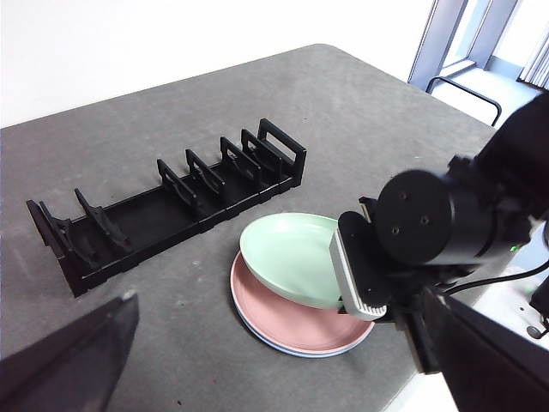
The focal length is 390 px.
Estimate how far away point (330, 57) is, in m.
1.153
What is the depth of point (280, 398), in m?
0.443
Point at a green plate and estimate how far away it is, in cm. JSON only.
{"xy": [285, 246], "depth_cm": 55.6}
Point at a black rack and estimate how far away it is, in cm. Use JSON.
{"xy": [98, 245], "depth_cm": 55.6}
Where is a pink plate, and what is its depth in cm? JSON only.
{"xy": [300, 328], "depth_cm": 49.8}
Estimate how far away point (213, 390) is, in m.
0.441
